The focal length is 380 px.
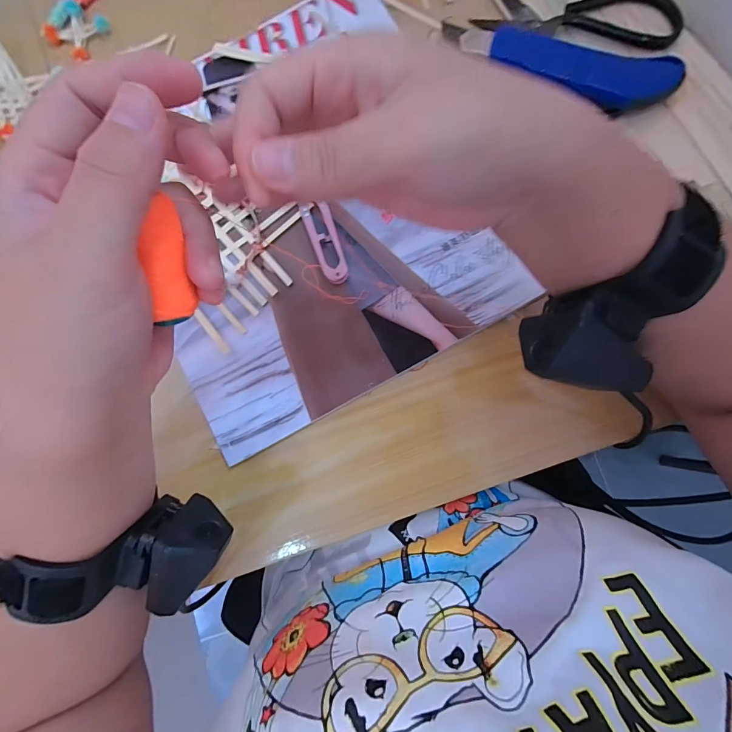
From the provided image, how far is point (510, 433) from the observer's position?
11.11 inches

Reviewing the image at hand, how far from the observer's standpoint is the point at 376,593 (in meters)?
0.22

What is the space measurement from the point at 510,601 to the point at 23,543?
0.715ft

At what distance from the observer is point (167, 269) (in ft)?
0.48

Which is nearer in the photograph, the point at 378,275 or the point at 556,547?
the point at 556,547

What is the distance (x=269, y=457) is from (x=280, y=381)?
0.191 feet

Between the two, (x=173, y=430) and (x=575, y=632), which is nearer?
(x=575, y=632)

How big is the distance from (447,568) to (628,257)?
183 millimetres

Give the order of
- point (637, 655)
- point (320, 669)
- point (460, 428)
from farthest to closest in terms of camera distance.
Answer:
point (460, 428), point (320, 669), point (637, 655)

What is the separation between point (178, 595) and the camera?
20.1 cm

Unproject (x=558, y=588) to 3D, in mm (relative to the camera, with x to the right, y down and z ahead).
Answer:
(91, 106, 179)

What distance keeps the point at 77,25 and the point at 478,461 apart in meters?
0.51

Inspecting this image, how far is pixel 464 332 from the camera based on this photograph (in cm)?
28.2

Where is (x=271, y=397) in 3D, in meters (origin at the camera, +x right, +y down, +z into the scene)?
(-0.072, 0.024, 0.286)

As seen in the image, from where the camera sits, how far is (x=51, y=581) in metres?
0.16

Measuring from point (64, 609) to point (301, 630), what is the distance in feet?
0.38

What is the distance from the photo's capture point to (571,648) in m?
0.15

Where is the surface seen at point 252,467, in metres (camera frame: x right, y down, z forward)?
(-0.087, 0.077, 0.286)

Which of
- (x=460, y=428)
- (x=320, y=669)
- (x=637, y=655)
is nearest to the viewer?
(x=637, y=655)

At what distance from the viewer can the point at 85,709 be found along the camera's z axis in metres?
0.21

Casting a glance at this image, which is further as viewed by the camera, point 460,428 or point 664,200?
point 460,428

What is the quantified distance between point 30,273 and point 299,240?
8.15 inches

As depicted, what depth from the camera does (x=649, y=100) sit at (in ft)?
0.92
